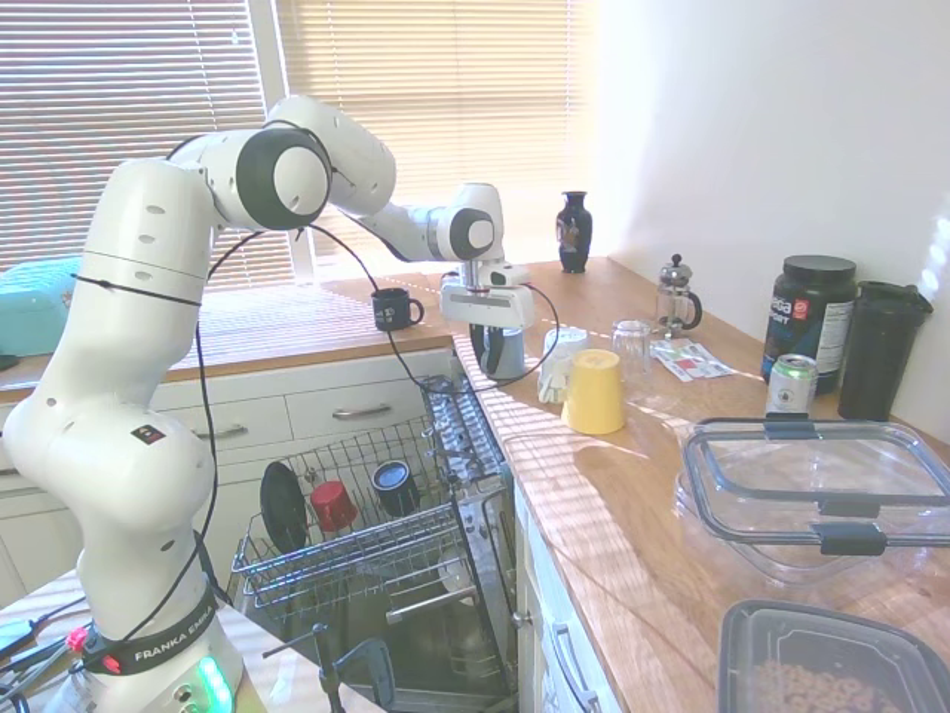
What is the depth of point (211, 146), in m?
0.603
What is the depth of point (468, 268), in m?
1.032
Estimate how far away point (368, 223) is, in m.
0.914
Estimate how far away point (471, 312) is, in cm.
109.1
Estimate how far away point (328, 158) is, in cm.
68.7
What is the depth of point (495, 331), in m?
1.084
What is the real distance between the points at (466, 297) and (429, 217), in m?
0.193
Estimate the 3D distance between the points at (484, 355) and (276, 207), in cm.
59.6
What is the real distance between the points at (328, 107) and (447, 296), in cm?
47.9
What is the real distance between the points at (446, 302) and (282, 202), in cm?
56.0
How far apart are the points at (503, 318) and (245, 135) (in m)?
0.559
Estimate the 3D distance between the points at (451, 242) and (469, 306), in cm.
18.6
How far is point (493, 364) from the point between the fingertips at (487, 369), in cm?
1.7
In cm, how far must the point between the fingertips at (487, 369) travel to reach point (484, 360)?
2.0
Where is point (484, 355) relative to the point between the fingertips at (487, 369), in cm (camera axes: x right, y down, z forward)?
-0.6, -2.6, -0.9
